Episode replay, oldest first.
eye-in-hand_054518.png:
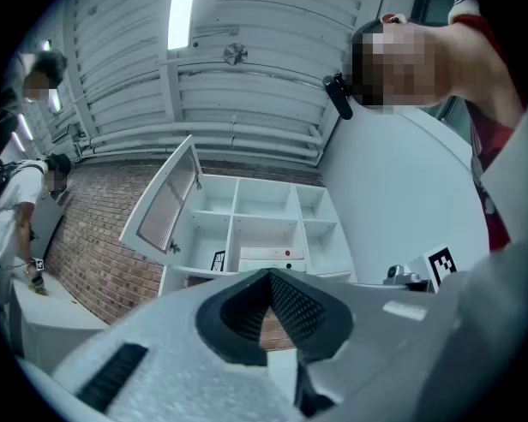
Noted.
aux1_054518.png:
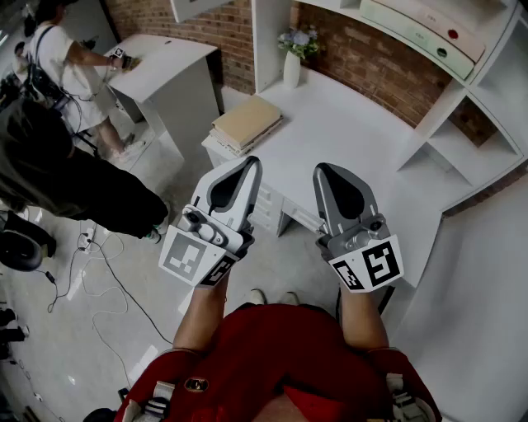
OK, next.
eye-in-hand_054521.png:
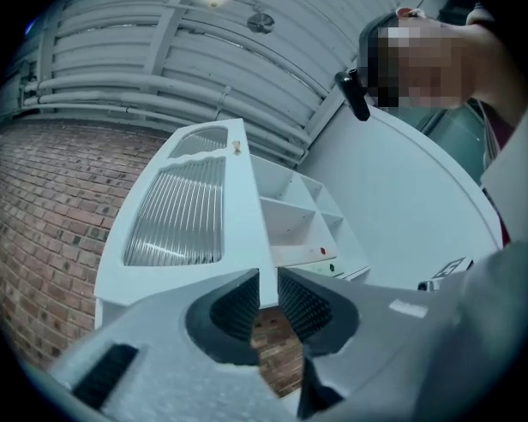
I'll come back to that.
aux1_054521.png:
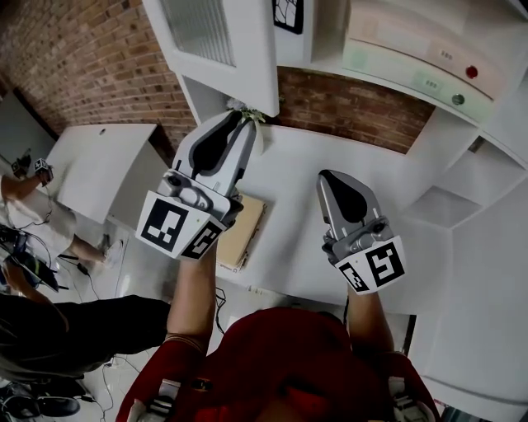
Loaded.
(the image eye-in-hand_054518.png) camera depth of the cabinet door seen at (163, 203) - 480 millimeters
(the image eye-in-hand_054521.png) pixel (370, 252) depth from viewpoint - 803 millimeters
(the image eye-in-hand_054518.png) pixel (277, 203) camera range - 1122 millimeters
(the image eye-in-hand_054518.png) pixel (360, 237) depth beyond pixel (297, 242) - 141 millimeters
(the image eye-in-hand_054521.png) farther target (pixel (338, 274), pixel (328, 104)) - Pixel (328, 104)
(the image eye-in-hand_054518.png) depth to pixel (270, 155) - 1440 millimeters
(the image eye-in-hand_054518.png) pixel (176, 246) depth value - 596 millimeters
